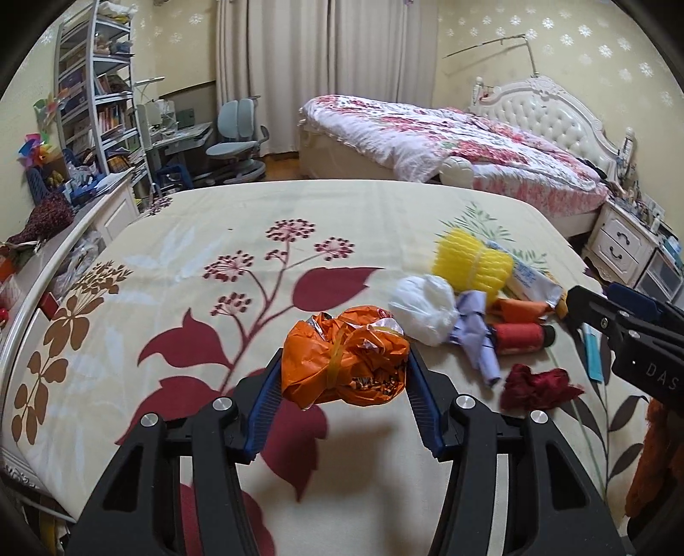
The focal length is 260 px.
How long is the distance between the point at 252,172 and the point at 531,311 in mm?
2409

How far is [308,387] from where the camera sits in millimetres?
88

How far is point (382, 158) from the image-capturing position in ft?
2.415

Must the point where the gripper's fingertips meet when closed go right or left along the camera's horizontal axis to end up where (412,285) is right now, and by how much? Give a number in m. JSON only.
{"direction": "right", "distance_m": 0.049}

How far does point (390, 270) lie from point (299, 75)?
2.811 m

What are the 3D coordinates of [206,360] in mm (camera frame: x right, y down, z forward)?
(-101, 54, 170)

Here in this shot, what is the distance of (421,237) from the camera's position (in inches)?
11.38

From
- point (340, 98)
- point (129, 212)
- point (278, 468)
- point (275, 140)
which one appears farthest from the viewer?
point (275, 140)

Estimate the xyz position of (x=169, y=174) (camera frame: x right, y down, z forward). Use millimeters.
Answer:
(-1296, -838, 1498)

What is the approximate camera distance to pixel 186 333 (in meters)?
0.186

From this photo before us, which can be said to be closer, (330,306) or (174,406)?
(174,406)

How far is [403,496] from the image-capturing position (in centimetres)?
10.8

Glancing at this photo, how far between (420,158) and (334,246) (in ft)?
1.753

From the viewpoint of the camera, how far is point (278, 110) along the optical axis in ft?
7.212

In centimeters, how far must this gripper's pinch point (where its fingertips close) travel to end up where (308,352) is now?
3.9

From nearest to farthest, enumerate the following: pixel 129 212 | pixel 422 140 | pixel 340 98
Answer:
pixel 422 140 < pixel 129 212 < pixel 340 98

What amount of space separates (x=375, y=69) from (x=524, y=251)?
302.6 centimetres

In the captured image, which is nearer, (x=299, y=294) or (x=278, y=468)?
(x=278, y=468)

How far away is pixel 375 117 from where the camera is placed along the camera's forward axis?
43.08 inches

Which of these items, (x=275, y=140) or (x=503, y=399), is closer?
(x=503, y=399)

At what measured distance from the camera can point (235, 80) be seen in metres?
1.813

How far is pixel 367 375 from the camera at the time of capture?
93 millimetres

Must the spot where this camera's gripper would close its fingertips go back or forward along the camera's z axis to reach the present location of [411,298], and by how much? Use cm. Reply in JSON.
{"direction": "forward", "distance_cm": 4.4}

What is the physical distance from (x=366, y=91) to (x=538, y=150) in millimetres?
1982

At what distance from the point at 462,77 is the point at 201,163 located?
320.9 cm

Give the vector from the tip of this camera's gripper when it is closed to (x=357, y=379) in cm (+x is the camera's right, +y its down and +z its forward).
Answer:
(0.5, -0.1, -3.9)

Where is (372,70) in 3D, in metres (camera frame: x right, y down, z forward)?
(0.319, -2.396, 2.154)
